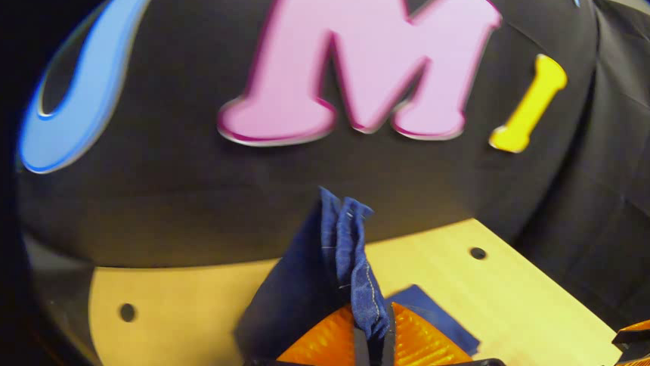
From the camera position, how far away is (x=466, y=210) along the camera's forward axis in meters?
0.576

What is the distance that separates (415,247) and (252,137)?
18.35 inches

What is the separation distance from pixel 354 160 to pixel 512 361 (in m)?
0.502

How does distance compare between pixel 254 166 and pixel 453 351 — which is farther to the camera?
pixel 254 166

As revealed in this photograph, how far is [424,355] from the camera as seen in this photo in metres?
0.067

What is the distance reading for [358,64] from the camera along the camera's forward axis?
0.813ft

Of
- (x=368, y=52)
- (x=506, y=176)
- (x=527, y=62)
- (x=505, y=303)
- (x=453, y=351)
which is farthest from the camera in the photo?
(x=506, y=176)

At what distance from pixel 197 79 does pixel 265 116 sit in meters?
0.094

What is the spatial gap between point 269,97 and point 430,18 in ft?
0.748

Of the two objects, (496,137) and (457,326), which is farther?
(496,137)

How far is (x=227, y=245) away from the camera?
15.75 inches

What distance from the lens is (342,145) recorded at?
31.9cm

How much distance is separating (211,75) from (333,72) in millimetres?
133

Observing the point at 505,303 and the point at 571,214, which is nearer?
the point at 505,303

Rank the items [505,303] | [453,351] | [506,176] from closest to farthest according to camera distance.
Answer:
[453,351] < [505,303] < [506,176]

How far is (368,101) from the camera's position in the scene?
0.283m

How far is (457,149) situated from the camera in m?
0.397

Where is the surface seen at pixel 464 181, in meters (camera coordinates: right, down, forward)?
(0.301, -0.008, 0.473)

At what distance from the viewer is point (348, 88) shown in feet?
0.868

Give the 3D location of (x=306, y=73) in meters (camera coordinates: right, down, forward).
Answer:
(-0.026, -0.130, 0.237)

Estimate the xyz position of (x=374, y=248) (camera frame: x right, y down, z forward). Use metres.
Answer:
(0.110, 0.172, 0.541)

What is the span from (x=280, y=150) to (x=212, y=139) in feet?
0.277

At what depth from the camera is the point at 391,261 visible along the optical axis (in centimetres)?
50.3
